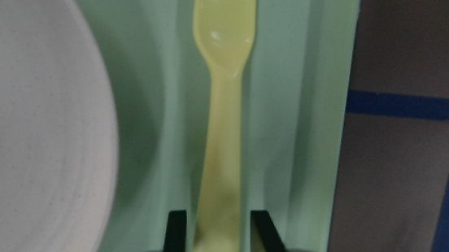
1. I want to know how far the fork at pixel (226, 48) is from the camera. A rough figure will do.
about 16 cm
2. what move, relative to the hand itself, reaches the plate at pixel (2, 121)
A rough figure will do.
9 cm left, 5 cm up and 0 cm forward
3. How do I reposition the tool tip sideways and up or down so it's aimed at the fork at pixel (226, 48)? A rough figure will do.
0 cm right and 8 cm up
